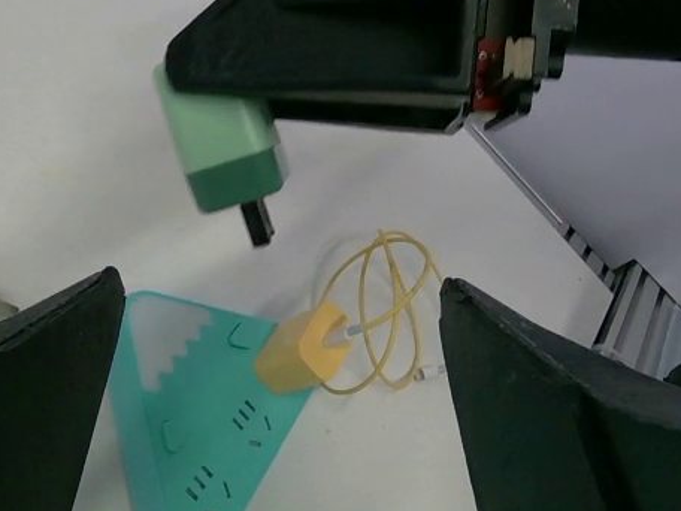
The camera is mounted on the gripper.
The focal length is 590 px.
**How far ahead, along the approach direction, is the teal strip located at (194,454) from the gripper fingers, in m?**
About 0.009 meters.

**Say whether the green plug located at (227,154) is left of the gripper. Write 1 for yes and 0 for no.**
1

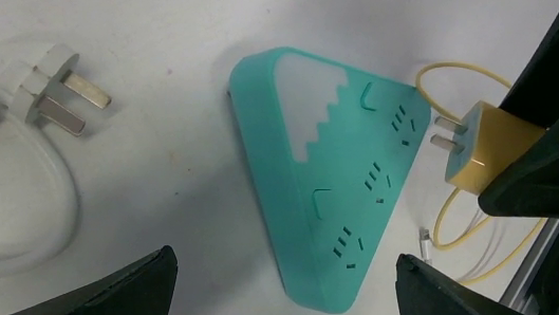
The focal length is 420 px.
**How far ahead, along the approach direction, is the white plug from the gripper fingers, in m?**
About 0.053 meters.

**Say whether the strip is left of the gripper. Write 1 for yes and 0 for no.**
0

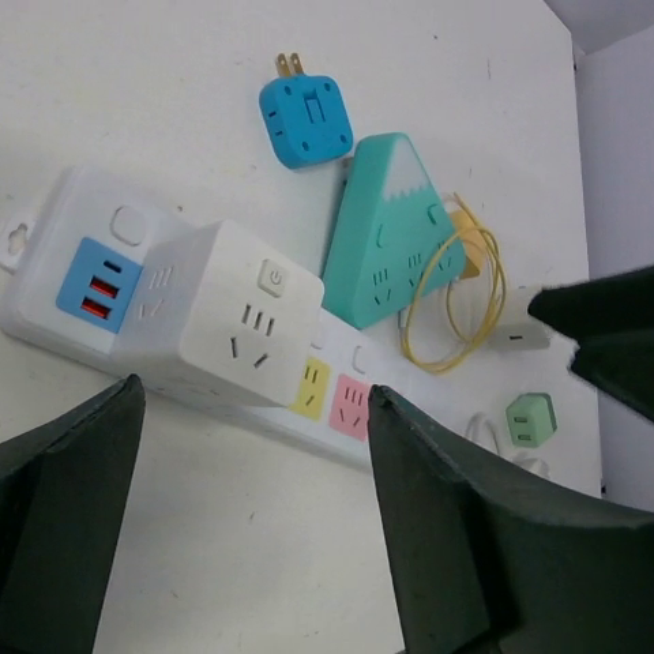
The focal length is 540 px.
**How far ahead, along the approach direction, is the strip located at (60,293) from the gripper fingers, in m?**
About 0.069 meters.

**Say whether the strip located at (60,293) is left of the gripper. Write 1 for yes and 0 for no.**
1

